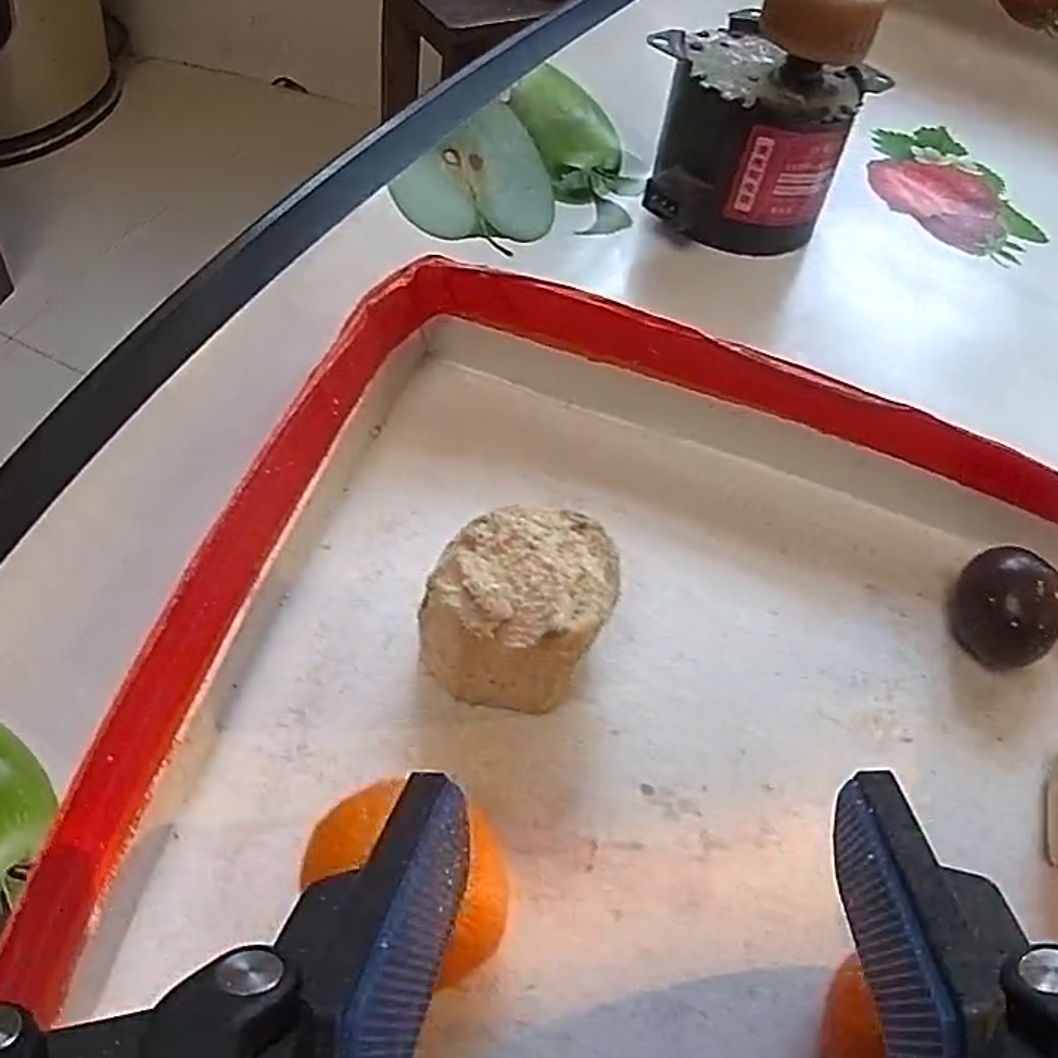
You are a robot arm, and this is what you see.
> What depth does the camera see the beige chunk at (516, 598) at?
(a) 16.1 centimetres
(b) 25.3 centimetres
(c) 62.8 centimetres
(d) 39.9 centimetres
(a) 16.1 centimetres
> Wider than 5 centimetres? I mean the beige chunk at (516, 598).
(a) No
(b) Yes
(a) No
